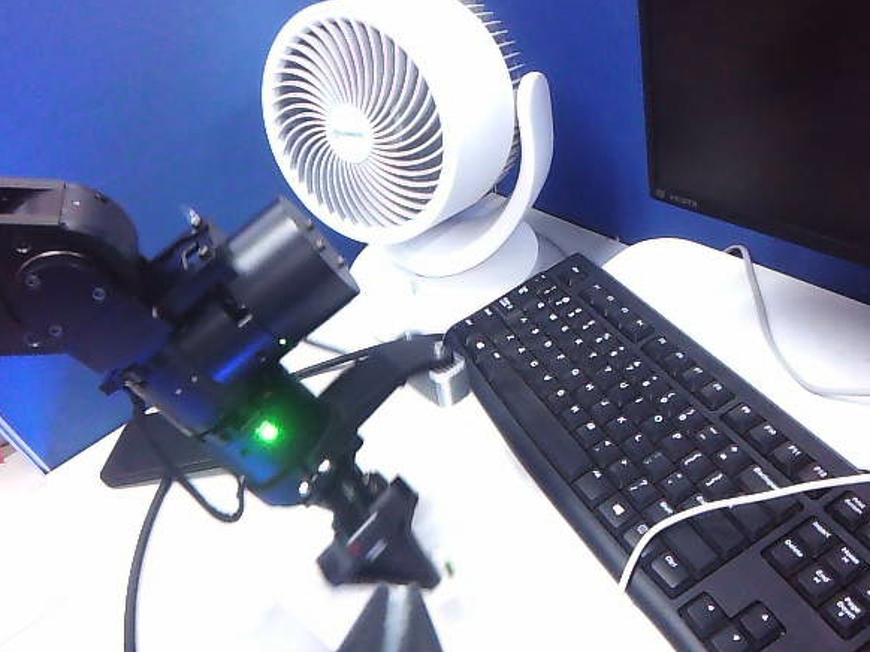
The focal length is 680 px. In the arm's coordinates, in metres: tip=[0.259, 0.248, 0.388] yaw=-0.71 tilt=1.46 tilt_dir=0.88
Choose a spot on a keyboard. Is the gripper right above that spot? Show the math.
Keyboard: pixel (791, 592)
Going straight down, the gripper lands: below the picture
Gap right in the picture ≈ 0.127 m
Gap up in the picture ≈ 0.146 m
Picture right, in the arm's axes = (cos(yaw), sin(yaw)) = (cos(-0.71), sin(-0.71)) = (0.758, -0.652)
Picture up, in the arm's axes = (-sin(yaw), cos(yaw)) = (0.652, 0.758)
Move = gap right × picture right + gap up × picture up = 0.127 × (0.758, -0.652) + 0.146 × (0.652, 0.758) = (0.191, 0.028) m
Target = tip + move = (0.259, 0.248) + (0.191, 0.028) = (0.450, 0.276) m
Distance to move = √(0.191² + 0.028²) = 0.193 m
Lined up (within 0.02 m)? 0.193 ≥ 0.02, so no
